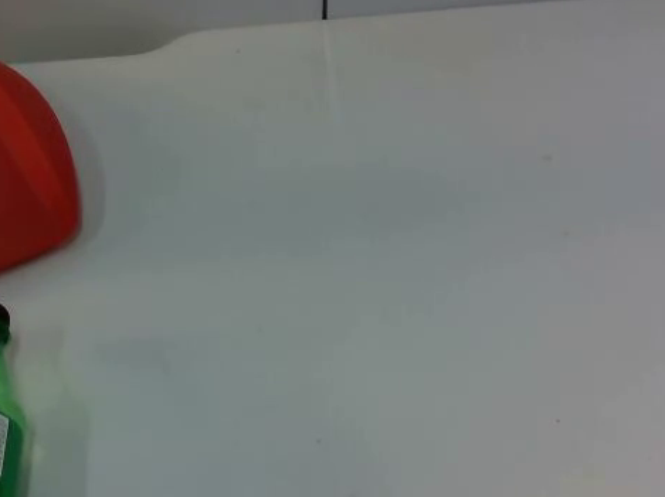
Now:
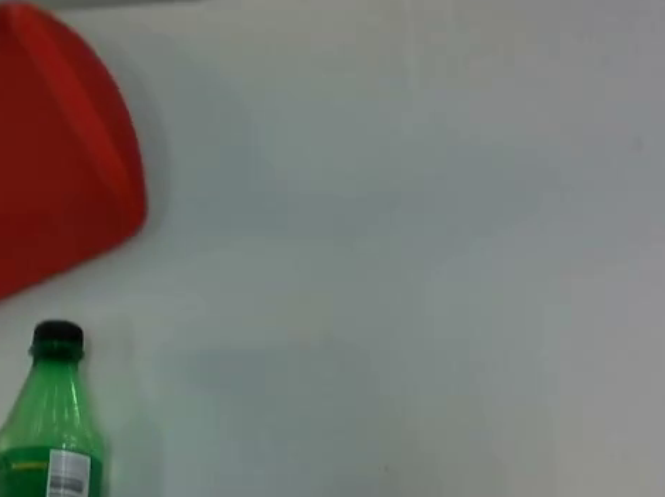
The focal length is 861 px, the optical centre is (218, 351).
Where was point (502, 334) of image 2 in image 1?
[429, 318]
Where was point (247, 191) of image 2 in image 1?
[180, 205]
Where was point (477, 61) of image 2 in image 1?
[394, 100]
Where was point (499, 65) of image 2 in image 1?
[415, 103]
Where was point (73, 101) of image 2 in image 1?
[12, 130]
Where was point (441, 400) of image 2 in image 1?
[371, 376]
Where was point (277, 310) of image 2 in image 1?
[208, 303]
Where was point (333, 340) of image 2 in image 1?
[264, 327]
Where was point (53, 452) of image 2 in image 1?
out of view
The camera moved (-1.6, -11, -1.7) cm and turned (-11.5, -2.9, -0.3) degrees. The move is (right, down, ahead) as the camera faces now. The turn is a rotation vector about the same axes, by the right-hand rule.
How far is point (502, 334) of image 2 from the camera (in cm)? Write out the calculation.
Same point in image 1: (429, 318)
Lens distortion: small
With the camera's turn undone = (429, 318) rotated by (11.5, 2.9, 0.3) degrees = (483, 141)
Shift in y = 141 - 334 = -193 px
Pixels from centre = 141 - 351 = -210 px
Depth = (focal length · move down - pixels from centre · move ahead) / shift = (861 · (-11) - (-210) · (-1.7)) / (-193) = (-9471 - 357) / (-193) = -9828 / (-193) = 50.9 cm
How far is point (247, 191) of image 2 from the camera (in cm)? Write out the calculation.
Same point in image 1: (180, 205)
Lens distortion: small
With the camera's turn undone = (180, 205) rotated by (11.5, 2.9, 0.3) degrees = (224, 18)
Shift in y = 18 - 191 = -173 px
Pixels from centre = 18 - 351 = -333 px
Depth = (focal length · move down - pixels from centre · move ahead) / shift = (861 · (-11) - (-333) · (-1.7)) / (-173) = (-9471 - 566.1) / (-173) = -10037.1 / (-173) = 58.0 cm
